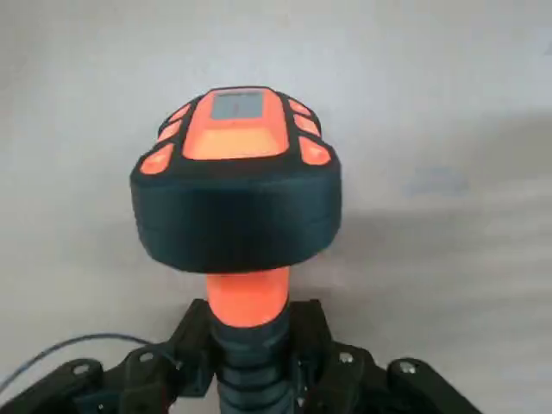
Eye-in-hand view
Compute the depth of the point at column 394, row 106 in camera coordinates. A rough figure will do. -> Around 19cm.
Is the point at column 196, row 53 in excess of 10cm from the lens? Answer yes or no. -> Yes.
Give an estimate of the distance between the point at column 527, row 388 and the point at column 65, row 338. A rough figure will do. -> 31cm
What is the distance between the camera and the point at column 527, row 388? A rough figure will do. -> About 22cm from the camera.
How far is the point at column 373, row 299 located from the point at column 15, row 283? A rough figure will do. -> Just about 23cm.
